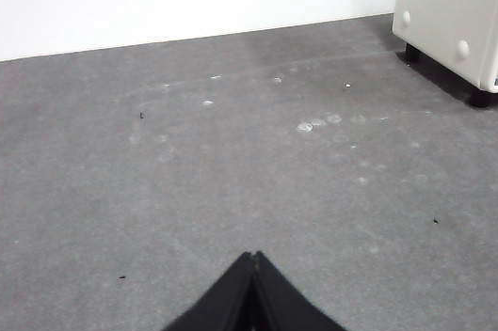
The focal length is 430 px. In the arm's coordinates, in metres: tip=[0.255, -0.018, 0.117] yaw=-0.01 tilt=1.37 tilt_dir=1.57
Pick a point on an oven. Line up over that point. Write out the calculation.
Oven: pixel (480, 19)
Spot straight below the gripper: below the image
Error right in the image ≈ 0.211 m
Error up in the image ≈ 0.316 m
Image right, in the arm's axes = (cos(yaw), sin(yaw)) = (cos(-0.01), sin(-0.01)) = (1.000, -0.010)
Image up, in the arm's axes = (-sin(yaw), cos(yaw)) = (0.010, 1.000)
Move = error right × image right + error up × image up = 0.211 × (1.000, -0.010) + 0.316 × (0.010, 1.000) = (0.214, 0.314) m
Target = tip + move = (0.255, -0.018) + (0.214, 0.314) = (0.469, 0.296) m
Distance to move = √(0.214² + 0.314²) = 0.380 m
Lined up already (within 0.02 m)? 0.380 ≥ 0.02, so no
